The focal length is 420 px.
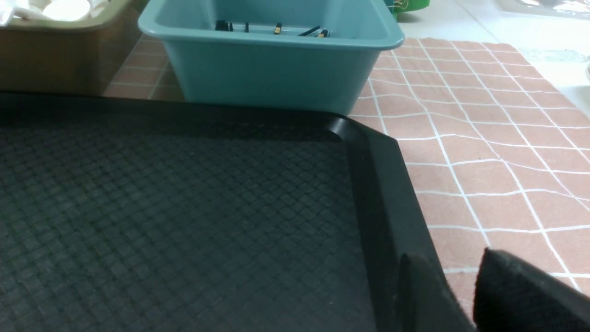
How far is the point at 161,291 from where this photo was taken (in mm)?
256

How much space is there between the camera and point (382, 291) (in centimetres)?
26.2

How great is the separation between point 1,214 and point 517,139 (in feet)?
1.487

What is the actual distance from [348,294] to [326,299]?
0.050ft

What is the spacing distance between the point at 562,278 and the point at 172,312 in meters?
0.262

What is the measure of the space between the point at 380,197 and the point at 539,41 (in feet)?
1.702

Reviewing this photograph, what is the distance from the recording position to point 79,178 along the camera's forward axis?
32.5cm

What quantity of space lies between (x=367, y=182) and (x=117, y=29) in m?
0.294

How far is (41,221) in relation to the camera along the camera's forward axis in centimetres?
29.0

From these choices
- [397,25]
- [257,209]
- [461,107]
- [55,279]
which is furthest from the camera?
[461,107]

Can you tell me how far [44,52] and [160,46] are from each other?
17.2cm

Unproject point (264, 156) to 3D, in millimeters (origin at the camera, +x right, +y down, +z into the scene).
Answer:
(-34, -15, 364)

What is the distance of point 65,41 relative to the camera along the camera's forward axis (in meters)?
0.354

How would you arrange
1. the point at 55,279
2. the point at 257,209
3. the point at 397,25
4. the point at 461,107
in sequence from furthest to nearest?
the point at 461,107, the point at 397,25, the point at 257,209, the point at 55,279

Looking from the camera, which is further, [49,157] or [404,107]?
[404,107]

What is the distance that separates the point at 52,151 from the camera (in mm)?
346

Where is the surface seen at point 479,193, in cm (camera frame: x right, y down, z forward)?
(15.0, 1.7, 35.9)

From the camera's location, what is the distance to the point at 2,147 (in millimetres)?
346

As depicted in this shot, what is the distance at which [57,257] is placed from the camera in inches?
10.56

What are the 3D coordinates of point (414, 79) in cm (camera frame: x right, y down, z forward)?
(13.8, -11.8, 52.3)

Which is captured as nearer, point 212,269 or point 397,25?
point 212,269

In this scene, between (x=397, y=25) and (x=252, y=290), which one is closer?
(x=252, y=290)

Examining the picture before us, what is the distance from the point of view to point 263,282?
26.7 centimetres
